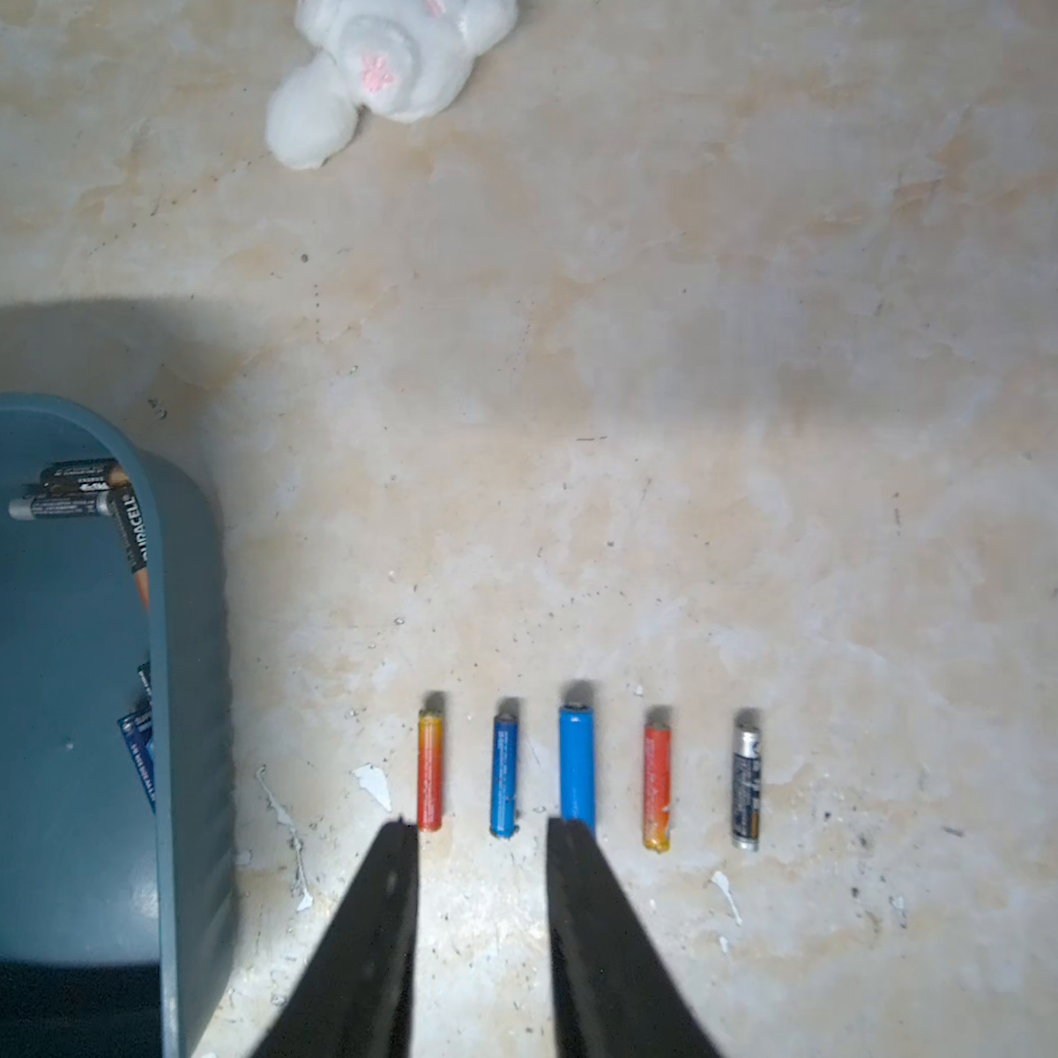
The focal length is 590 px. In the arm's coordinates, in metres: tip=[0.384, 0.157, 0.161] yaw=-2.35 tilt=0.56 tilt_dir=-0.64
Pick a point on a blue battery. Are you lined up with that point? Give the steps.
Blue battery: pixel (505, 733)
Going straight down, the gripper lands at: (489, 688)
Gap right in the image ≈ 0.007 m
Gap up in the image ≈ -0.014 m
Image right, in the arm's axes = (cos(yaw), sin(yaw)) = (cos(-2.35), sin(-2.35)) = (-0.703, -0.711)
Image up, in the arm's axes = (-sin(yaw), cos(yaw)) = (0.711, -0.703)
Move = gap right × image right + gap up × image up = 0.007 × (-0.703, -0.711) + (-0.014) × (0.711, -0.703) = (-0.015, 0.005) m
Goal = tip + move = (0.384, 0.157) + (-0.015, 0.005) = (0.369, 0.162) m
Length of the move = √((-0.015)² + 0.005²) = 0.016 m
Lined up (within 0.02 m)? 0.016 < 0.02, so yes
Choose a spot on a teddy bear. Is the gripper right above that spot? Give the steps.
Teddy bear: pixel (394, 49)
Going straight down, the gripper lands at: (489, 688)
Gap right in the image ≈ -0.035 m
Gap up in the image ≈ 0.229 m
Image right, in the arm's axes = (cos(yaw), sin(yaw)) = (cos(-2.35), sin(-2.35)) = (-0.703, -0.711)
Image up, in the arm's axes = (-sin(yaw), cos(yaw)) = (0.711, -0.703)
Move = gap right × image right + gap up × image up = -0.035 × (-0.703, -0.711) + 0.229 × (0.711, -0.703) = (0.187, -0.136) m
Goal = tip + move = (0.384, 0.157) + (0.187, -0.136) = (0.571, 0.021) m
Length of the move = √(0.187² + (-0.136)²) = 0.231 m
Lined up (within 0.02 m)? 0.231 ≥ 0.02, so no
